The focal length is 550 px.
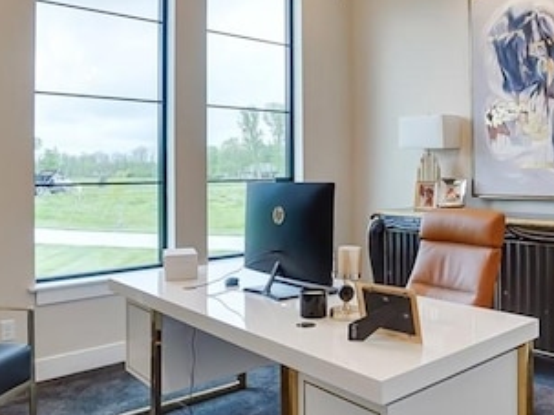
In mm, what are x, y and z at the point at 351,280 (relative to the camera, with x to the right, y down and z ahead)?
(313, 296, 2254)

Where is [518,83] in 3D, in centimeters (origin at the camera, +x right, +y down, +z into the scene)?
(171, -88, 375)

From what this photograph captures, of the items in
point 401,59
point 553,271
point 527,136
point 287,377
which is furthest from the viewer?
point 401,59

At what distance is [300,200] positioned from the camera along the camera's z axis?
2302mm

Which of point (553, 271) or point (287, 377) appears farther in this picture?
point (553, 271)

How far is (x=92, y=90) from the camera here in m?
3.86

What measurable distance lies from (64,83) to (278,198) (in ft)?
6.87

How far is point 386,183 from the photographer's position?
4836 millimetres

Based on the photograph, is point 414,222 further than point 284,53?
No

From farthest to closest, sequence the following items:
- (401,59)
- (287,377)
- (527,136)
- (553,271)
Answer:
(401,59) → (527,136) → (553,271) → (287,377)

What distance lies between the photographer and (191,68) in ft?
13.4

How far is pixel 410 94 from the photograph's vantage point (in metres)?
4.56

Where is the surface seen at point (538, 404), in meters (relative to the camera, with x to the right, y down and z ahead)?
(1.45, 1.09, 2.99)

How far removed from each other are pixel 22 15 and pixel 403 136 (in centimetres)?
277

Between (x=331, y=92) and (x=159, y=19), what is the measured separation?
1.67m

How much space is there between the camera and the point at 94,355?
379 centimetres

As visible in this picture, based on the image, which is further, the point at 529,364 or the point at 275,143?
the point at 275,143

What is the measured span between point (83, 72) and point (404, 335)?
3021 millimetres

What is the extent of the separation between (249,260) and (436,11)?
2.85m

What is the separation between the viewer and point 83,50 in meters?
3.82

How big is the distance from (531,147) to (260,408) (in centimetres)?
247

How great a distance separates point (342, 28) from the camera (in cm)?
503

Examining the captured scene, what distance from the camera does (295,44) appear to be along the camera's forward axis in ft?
15.8
